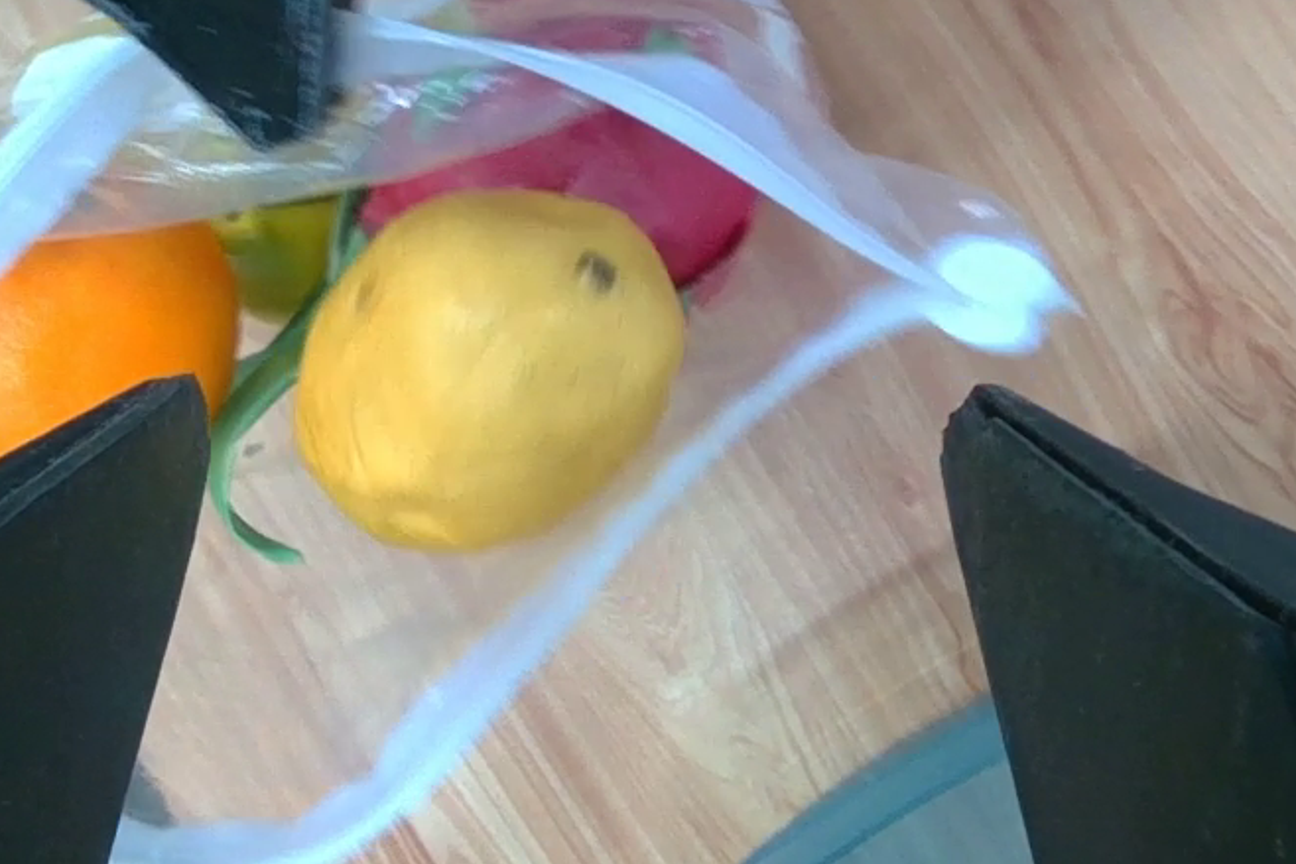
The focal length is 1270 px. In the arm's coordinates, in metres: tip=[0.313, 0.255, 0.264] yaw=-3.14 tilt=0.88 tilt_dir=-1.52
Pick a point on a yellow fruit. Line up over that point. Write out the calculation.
Yellow fruit: at (491, 363)
Spot straight below the gripper: (594, 360)
Offset right in the image ≈ -0.017 m
Offset up in the image ≈ 0.000 m
Image right, in the arm's axes = (cos(yaw), sin(yaw)) = (cos(-3.14), sin(-3.14)) = (-1.000, -0.002)
Image up, in the arm's axes = (-sin(yaw), cos(yaw)) = (0.002, -1.000)
Move = offset right * image right + offset up * image up = -0.017 * (-1.000, -0.002) + 0.000 * (0.002, -1.000) = (0.017, 0.000) m
Goal = tip + move = (0.313, 0.255) + (0.017, 0.000) = (0.330, 0.255) m
Distance to move = sqrt(0.017^2 + 0.000^2) = 0.017 m
Lined up before moving (within 0.02 m)? 0.017 < 0.02, so yes
